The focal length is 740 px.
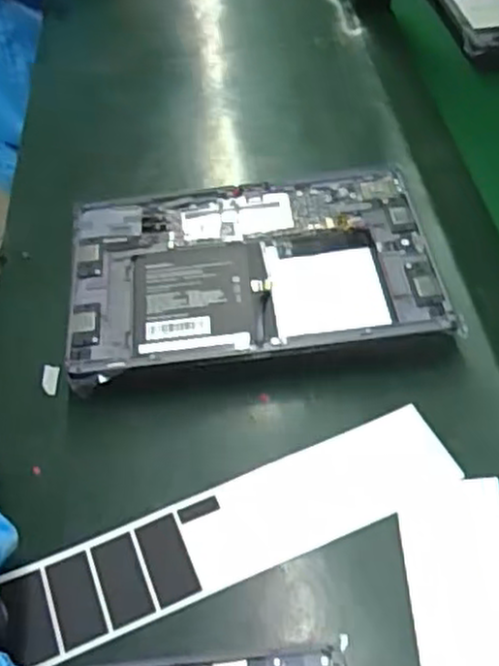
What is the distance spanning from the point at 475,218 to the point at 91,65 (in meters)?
0.45

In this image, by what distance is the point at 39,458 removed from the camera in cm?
46.7

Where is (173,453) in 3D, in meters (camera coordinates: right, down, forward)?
(-0.048, 0.075, 0.469)

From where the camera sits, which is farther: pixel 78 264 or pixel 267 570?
pixel 78 264

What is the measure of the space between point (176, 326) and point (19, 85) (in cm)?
69.1

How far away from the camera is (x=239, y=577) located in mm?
417

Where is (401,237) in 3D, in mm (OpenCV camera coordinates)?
(109, -69, 535)

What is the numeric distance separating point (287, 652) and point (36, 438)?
0.688ft

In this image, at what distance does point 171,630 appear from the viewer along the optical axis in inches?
15.64

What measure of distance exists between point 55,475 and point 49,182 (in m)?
0.30

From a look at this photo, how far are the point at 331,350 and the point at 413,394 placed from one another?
2.29 inches

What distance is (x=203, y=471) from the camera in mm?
456

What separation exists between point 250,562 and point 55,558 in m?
0.11

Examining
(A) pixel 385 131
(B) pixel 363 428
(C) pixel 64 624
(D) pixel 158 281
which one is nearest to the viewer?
(C) pixel 64 624

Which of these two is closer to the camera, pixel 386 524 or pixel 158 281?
pixel 386 524

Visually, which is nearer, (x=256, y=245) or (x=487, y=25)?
(x=256, y=245)

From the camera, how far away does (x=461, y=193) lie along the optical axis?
0.60 meters

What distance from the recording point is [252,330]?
49.0 centimetres

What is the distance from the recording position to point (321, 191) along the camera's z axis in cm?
57.3

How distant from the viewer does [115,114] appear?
71.7 centimetres

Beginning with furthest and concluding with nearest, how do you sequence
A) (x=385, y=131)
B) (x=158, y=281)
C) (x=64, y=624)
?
1. (x=385, y=131)
2. (x=158, y=281)
3. (x=64, y=624)

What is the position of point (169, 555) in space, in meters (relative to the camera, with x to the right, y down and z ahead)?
(-0.046, 0.125, 0.425)

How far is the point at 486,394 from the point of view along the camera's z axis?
0.47 meters
